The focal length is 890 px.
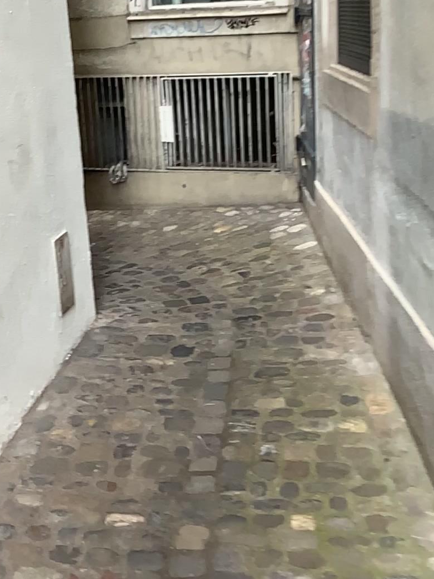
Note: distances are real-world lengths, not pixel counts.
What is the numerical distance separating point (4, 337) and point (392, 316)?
1268mm

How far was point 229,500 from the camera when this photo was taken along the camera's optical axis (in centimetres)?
258

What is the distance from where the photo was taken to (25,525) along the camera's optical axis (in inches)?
98.1

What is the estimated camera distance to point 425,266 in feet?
8.25

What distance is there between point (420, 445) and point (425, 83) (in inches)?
41.6

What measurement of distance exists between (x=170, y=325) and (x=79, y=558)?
1.48m

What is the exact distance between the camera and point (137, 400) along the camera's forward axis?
3123 mm

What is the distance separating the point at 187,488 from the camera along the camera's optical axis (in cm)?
264

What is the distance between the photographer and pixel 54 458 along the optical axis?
279 cm

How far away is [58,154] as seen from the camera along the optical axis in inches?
131

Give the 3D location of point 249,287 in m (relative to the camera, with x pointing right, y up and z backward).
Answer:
(0.15, 0.01, -4.09)

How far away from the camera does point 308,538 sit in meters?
2.41

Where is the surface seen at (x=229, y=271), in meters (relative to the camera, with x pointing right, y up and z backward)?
(0.06, 0.09, -4.33)

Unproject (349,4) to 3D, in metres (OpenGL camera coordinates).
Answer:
(0.57, 1.22, -3.73)

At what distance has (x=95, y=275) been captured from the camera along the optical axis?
14.4 ft
